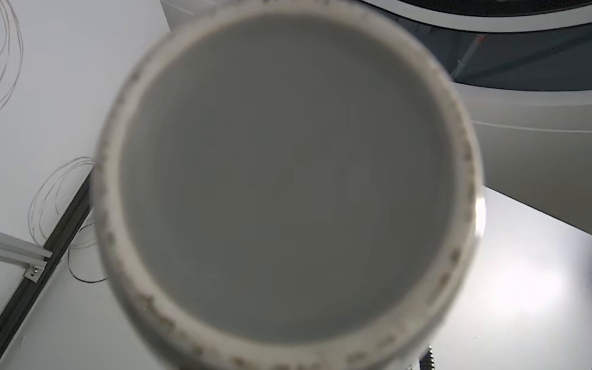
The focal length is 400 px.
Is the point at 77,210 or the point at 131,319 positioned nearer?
the point at 131,319

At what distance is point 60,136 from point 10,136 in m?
0.10

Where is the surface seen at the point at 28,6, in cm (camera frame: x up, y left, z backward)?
(22.6, 36.7, -53.1)

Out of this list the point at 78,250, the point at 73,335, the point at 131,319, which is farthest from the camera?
the point at 78,250

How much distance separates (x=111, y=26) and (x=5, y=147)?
0.871 ft

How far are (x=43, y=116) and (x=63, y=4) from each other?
16.8 cm

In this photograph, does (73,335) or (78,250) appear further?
(78,250)

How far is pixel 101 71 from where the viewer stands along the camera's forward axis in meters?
0.72

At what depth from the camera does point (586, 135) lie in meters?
2.17

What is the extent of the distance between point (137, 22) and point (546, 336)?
94.4cm

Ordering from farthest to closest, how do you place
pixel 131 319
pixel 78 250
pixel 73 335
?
1. pixel 78 250
2. pixel 73 335
3. pixel 131 319

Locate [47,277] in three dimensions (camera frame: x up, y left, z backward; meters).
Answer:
(-0.172, 0.491, -0.747)

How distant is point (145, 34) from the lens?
0.80 metres

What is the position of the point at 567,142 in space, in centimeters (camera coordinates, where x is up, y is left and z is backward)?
(20.6, -145.4, -226.0)

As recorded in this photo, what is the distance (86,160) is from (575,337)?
3.217ft

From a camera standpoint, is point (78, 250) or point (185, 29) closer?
point (185, 29)

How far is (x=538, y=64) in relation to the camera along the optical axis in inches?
91.04

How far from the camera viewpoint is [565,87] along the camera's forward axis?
89.64 inches

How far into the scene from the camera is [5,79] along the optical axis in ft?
1.77

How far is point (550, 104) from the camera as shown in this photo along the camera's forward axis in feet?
6.87

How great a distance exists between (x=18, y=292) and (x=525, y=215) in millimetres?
1001

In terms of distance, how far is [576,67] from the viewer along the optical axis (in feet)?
7.34

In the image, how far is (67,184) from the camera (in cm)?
74.7
